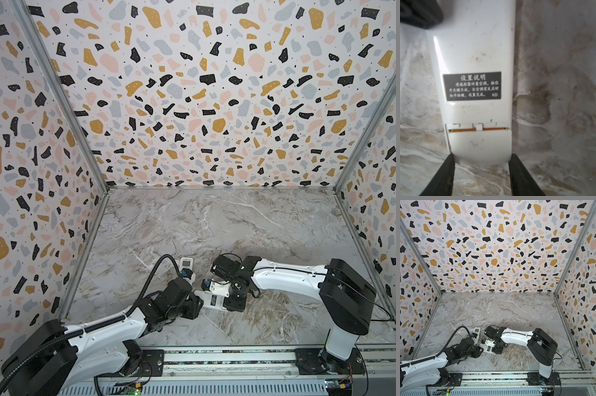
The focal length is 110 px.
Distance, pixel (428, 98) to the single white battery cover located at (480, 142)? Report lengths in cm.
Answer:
5.6
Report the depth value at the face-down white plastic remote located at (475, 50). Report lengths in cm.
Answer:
6.5
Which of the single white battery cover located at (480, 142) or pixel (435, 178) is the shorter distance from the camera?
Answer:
pixel (435, 178)
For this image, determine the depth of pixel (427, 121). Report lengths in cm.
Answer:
9.4
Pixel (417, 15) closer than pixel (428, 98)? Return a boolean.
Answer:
True
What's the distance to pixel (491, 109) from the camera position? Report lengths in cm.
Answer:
7.7
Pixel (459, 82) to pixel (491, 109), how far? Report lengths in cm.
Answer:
2.8
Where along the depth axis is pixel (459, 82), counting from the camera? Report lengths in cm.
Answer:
6.8
